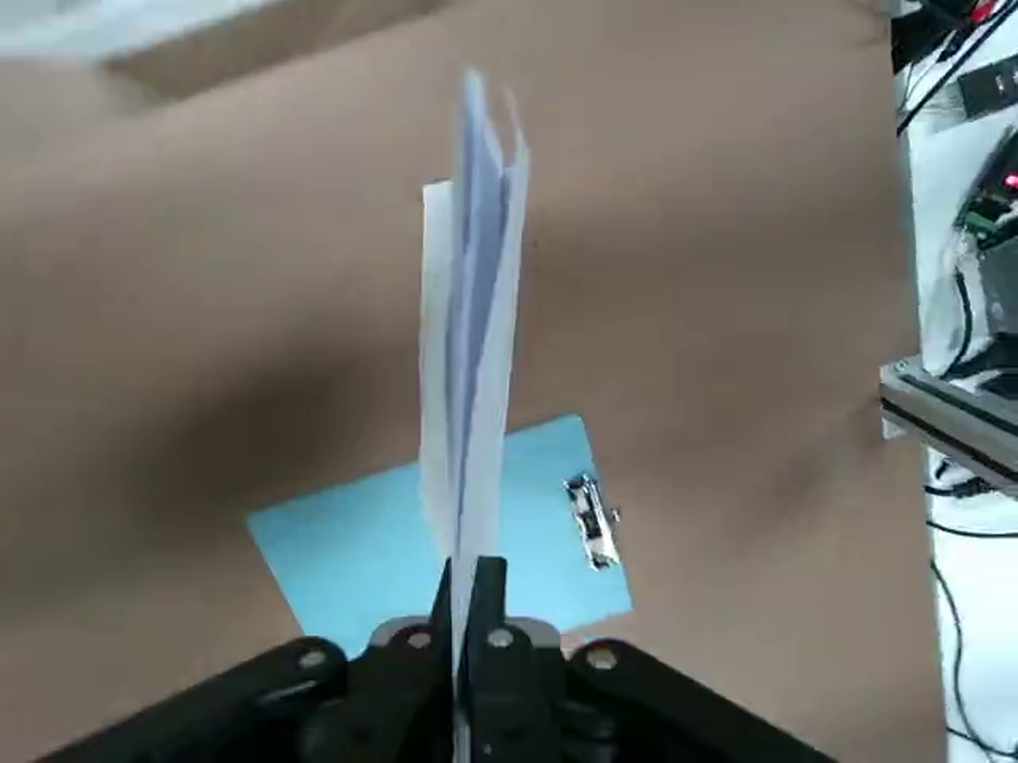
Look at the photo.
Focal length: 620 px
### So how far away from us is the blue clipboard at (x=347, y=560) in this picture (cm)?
About 56.8 cm from the camera.

